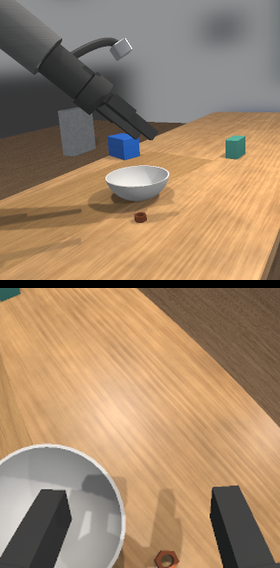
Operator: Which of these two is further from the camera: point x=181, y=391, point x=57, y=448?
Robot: Point x=181, y=391.
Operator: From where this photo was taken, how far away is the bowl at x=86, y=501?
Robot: ~257 mm.
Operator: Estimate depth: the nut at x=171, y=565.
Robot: ~236 mm.
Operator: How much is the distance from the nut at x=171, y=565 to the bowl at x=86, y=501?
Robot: ~98 mm.
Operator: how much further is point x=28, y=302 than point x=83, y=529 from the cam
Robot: ~120 mm.
